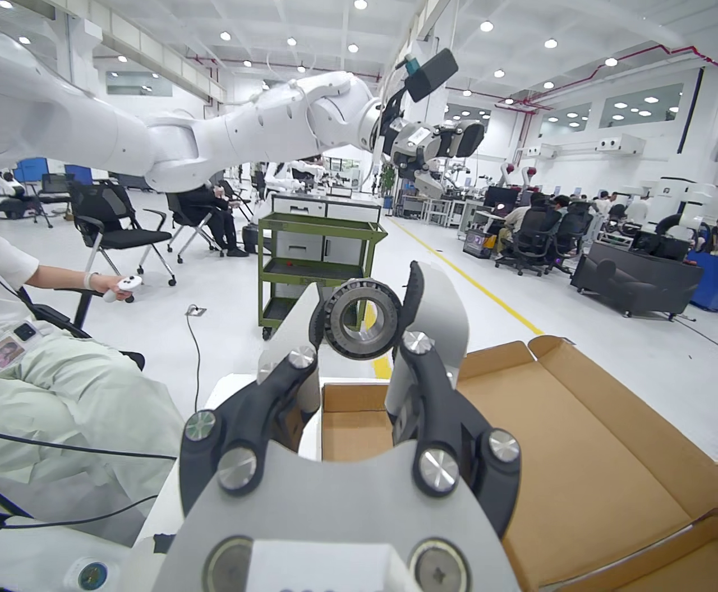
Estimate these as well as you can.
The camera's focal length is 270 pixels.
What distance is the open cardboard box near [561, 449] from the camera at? Roughly 35.2 cm.
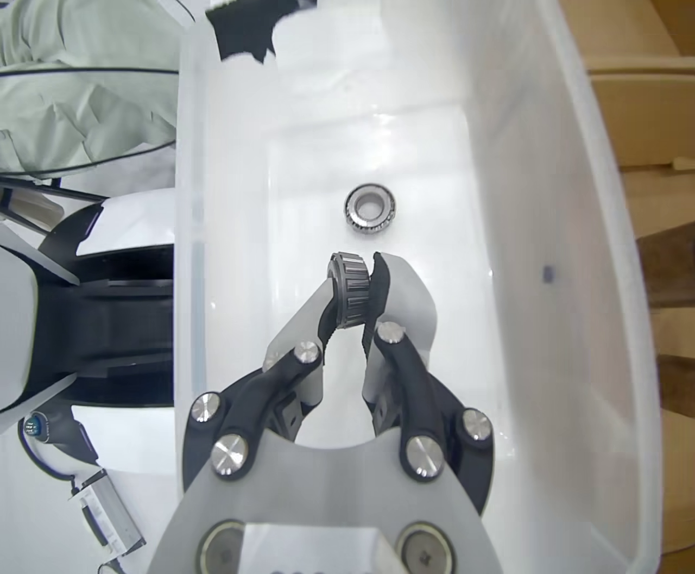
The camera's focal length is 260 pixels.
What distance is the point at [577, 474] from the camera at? Roughly 11.5 cm.
